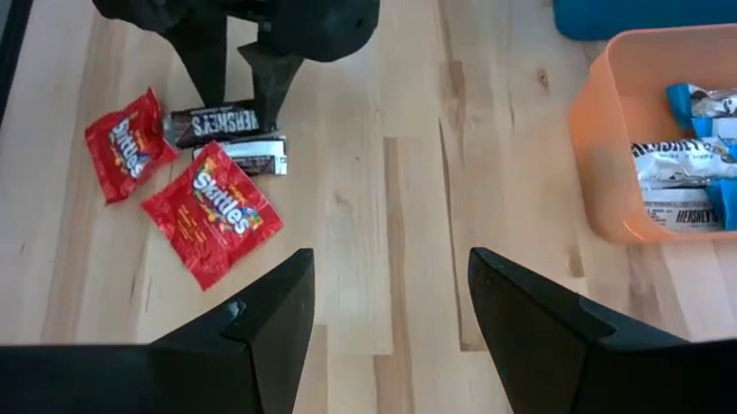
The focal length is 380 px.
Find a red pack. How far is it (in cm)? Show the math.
Pixel: (211, 212)
Opposite edges: (172, 245), (250, 181)
Span in the image = sqrt((250 - 172)^2 + (245 - 181)^2) = 101 px
Actual span ≈ 7.3 cm
Distance = focal length * actual span / span in the image = 380 * 7.3 / 101 = 27.5 cm
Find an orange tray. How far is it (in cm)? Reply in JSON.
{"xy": [651, 59], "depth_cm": 23.9}
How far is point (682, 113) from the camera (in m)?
0.264
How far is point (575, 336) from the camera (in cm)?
6.4
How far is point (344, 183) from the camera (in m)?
0.278
